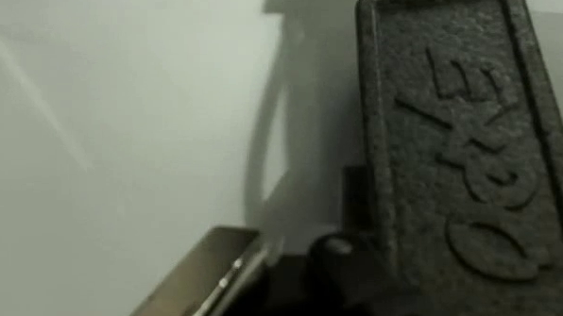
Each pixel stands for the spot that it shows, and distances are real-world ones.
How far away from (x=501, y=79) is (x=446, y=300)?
0.197 ft

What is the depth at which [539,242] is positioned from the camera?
5.57 inches

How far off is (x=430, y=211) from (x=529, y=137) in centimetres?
3.2

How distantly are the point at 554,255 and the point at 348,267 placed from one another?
0.052 m

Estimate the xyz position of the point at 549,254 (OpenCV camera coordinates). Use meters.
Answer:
(0.056, 0.020, 0.139)

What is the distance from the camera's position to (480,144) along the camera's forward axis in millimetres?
157

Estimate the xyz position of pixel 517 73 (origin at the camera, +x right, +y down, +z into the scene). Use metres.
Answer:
(0.059, -0.021, 0.168)

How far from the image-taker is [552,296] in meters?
0.135

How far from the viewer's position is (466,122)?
0.528 feet

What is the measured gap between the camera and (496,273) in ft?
0.453

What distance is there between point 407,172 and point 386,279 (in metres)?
0.051

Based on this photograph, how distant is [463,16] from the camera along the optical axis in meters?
0.179

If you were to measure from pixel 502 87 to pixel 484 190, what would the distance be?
31 millimetres

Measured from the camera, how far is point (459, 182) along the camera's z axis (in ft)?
0.502

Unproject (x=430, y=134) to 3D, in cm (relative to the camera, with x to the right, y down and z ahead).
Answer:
(3.5, -0.6, 16.1)

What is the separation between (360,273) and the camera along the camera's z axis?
4.44 inches

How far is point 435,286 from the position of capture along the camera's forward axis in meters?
0.140
